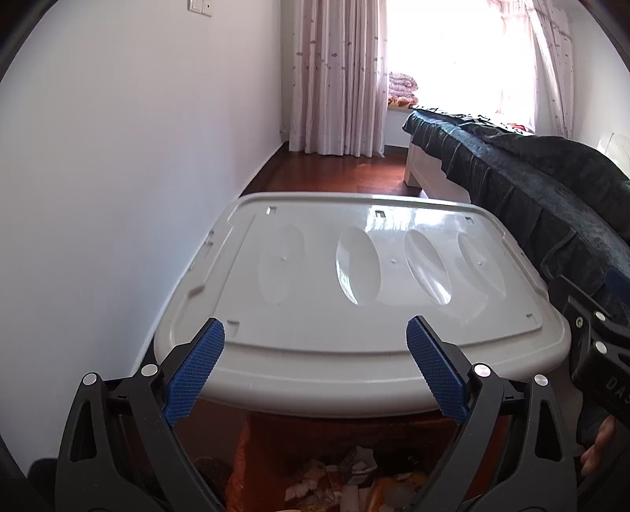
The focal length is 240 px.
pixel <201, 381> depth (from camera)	79 millimetres
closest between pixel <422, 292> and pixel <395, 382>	Pixel <395, 382>
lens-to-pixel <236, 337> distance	265 millimetres
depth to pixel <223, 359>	243 millimetres
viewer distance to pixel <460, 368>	67 millimetres
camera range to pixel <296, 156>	1899 millimetres
